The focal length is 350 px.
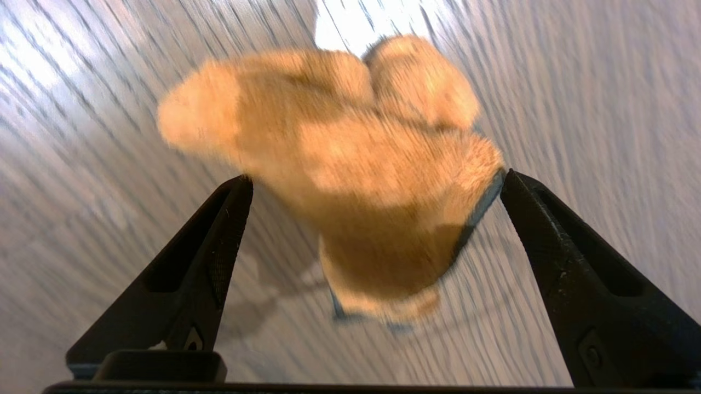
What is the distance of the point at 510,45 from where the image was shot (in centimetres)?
18.0

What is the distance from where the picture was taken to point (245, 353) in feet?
0.75

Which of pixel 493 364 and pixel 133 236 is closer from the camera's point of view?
pixel 133 236

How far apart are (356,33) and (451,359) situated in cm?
23.6

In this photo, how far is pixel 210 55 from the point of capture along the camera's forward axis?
16.1 cm

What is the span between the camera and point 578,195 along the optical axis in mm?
222

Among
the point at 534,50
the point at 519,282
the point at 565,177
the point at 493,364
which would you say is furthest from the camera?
the point at 493,364

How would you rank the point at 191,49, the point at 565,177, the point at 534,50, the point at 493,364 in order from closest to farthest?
the point at 191,49 → the point at 534,50 → the point at 565,177 → the point at 493,364

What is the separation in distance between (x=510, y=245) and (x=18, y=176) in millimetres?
275

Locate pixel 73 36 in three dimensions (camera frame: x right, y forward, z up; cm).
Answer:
(-11.9, 15.1, 6.7)

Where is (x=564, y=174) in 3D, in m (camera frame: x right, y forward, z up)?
(0.132, 0.214, 0.011)

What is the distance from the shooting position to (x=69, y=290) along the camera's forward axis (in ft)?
0.64

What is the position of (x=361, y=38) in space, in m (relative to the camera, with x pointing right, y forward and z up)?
(0.006, 0.168, 0.073)

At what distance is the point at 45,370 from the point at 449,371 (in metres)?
0.27

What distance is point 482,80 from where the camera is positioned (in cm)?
18.5

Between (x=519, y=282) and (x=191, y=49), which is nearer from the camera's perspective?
(x=191, y=49)

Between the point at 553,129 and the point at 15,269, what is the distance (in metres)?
0.30

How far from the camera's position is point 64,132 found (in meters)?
0.16

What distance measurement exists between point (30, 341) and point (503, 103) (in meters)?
0.30

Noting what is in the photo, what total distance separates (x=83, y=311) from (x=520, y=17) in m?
0.29

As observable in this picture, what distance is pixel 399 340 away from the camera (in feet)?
0.81

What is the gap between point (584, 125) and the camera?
20.4cm
